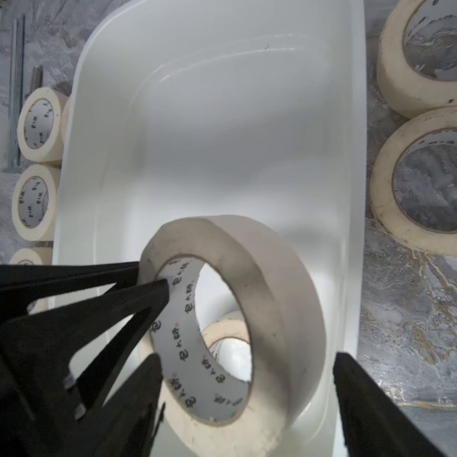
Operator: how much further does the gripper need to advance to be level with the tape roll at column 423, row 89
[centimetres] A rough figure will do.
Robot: 19cm
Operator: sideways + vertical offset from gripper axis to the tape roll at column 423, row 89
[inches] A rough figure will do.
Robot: 6in right, 3in up
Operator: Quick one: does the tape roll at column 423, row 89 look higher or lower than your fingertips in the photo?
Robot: higher
